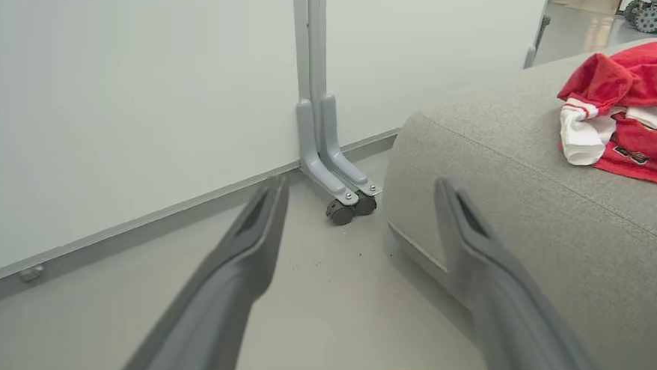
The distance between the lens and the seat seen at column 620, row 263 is 0.360m.
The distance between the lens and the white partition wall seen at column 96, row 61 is 0.577m.
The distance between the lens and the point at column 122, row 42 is 0.585m.
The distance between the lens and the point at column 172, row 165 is 0.735m.
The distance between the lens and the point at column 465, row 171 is 0.497m.
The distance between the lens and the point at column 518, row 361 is 0.061m.
